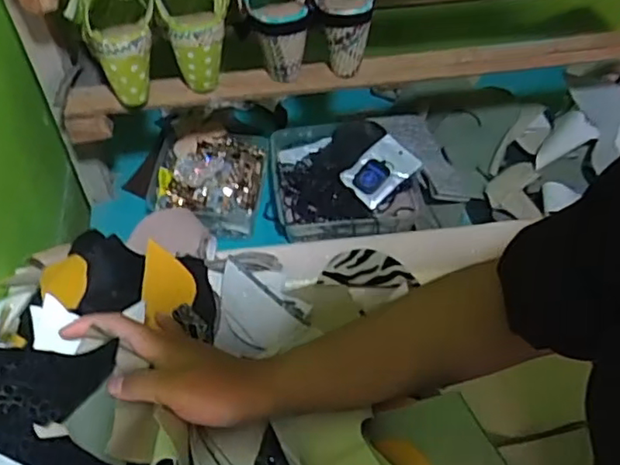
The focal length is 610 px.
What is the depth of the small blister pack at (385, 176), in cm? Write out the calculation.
Edges: (354, 194), (405, 148)
True size ≈ 9.7 cm
Apparent size = √((405 − 354)² + (194 − 148)²) = 69 px
Depth = focal length × true size ÷ apparent size = 610 × 9.7 ÷ 69 = 85.8 cm
